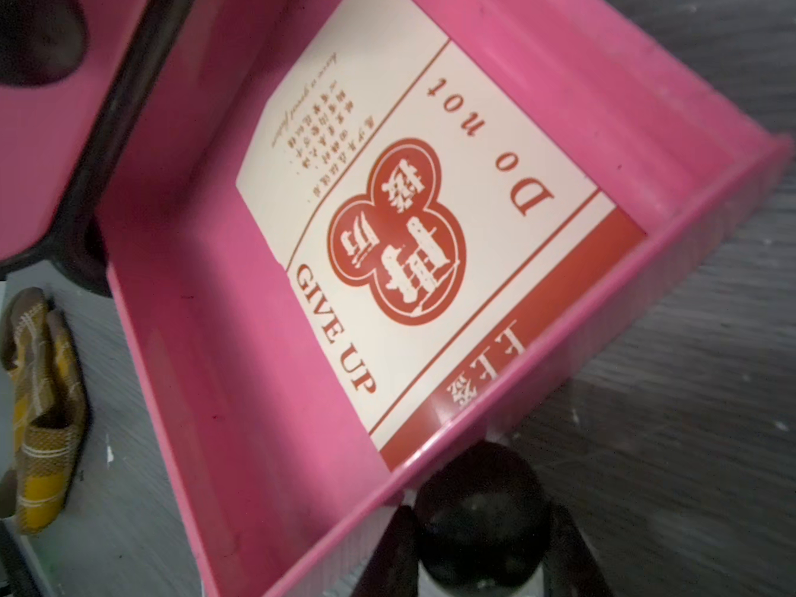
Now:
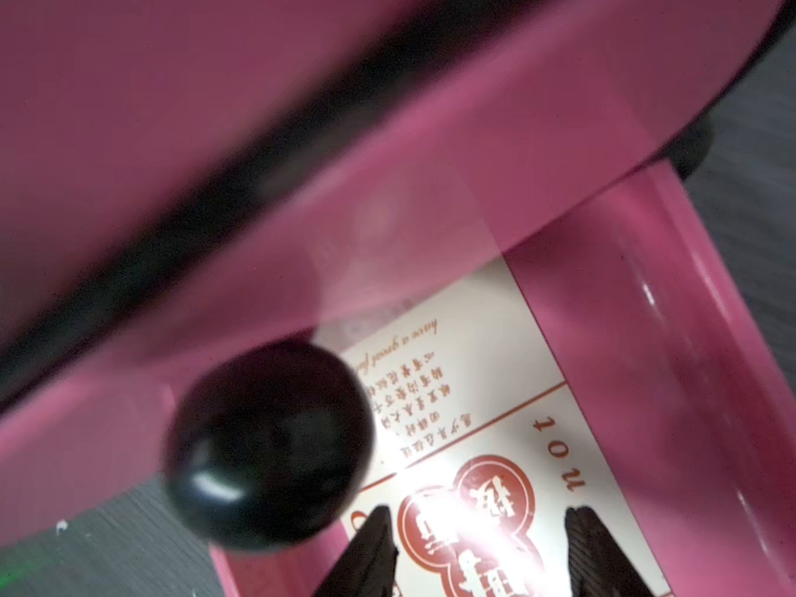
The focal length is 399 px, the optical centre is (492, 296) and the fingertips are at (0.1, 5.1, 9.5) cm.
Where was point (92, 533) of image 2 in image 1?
[127, 456]
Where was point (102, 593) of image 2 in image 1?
[134, 506]
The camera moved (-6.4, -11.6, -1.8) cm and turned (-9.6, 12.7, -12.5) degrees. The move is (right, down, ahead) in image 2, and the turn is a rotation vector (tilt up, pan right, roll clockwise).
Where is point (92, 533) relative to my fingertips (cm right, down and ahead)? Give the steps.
Match in image 1: (127, 456)
Lens distortion: small
With the camera's turn undone = (127, 456) rotated by (9.6, -12.7, 12.5) degrees = (-86, 306)
Disparity in y = 306 - 533 = -227 px
Pixels from centre = 306 - 296 = 10 px
Depth = (focal length × move down - pixels from centre × move ahead) / disparity = (399 × (-11.6) - 10 × (-1.8)) / (-227) = (-4628.4 - (-18)) / (-227) = -4610.4 / (-227) = 20.3 cm
Right of the camera ≈ -20.4 cm
Down from the camera ≈ 11.3 cm
From the fingertips = (right, down, depth) - fingertips = (-20.4, 11.3, 20.3) - (0.1, 5.1, 9.5) = (-20.5, 6.2, 10.8) cm
If I closed now, would that point be between the fingertips? no
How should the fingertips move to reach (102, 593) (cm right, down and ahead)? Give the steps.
Match in image 1: (134, 506)
Lens distortion: small
With the camera's turn undone = (134, 506) rotated by (9.6, -12.7, 12.5) degrees = (-77, 365)
Disparity in y = 365 - 593 = -228 px
Pixels from centre = 365 - 296 = 69 px
Depth = (focal length × move down - pixels from centre × move ahead) / disparity = (399 × (-11.6) - 69 × (-1.8)) / (-228) = (-4628.4 - (-124.2)) / (-228) = -4504.2 / (-228) = 19.8 cm
Right of the camera ≈ -19.4 cm
Down from the camera ≈ 13.8 cm
From the fingertips = (right, down, depth) - fingertips = (-19.4, 13.8, 19.8) - (0.1, 5.1, 9.5) = (-19.5, 8.7, 10.3) cm
If I closed now, would that point be between the fingertips? no
